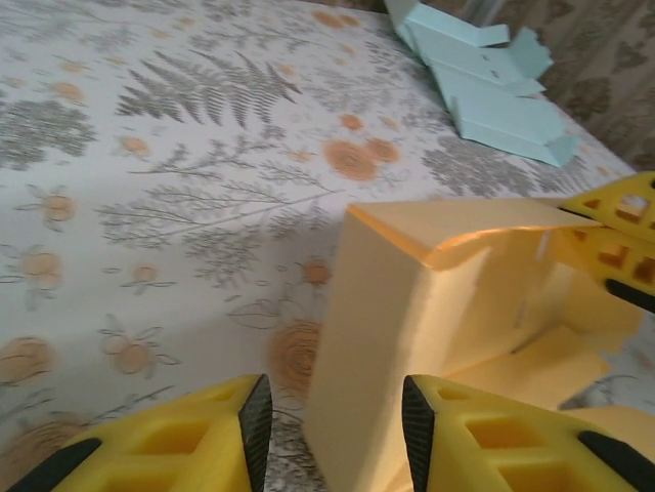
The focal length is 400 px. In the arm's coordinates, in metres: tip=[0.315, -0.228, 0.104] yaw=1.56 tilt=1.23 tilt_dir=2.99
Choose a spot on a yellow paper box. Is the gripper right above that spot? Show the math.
Yellow paper box: pixel (498, 289)
Where the gripper would land: (255, 481)
Gap right in the picture ≈ 0.109 m
Gap up in the picture ≈ 0.088 m
Picture right, in the arm's axes = (cos(yaw), sin(yaw)) = (cos(1.56), sin(1.56)) = (0.011, 1.000)
Picture up, in the arm's axes = (-sin(yaw), cos(yaw)) = (-1.000, 0.011)
Move = gap right × picture right + gap up × picture up = 0.109 × (0.011, 1.000) + 0.088 × (-1.000, 0.011) = (-0.087, 0.110) m
New position = tip + move = (0.315, -0.228) + (-0.087, 0.110) = (0.228, -0.118) m
Length of the move = √((-0.087)² + 0.110²) = 0.140 m
Lined up (within 0.02 m)? 0.140 ≥ 0.02, so no
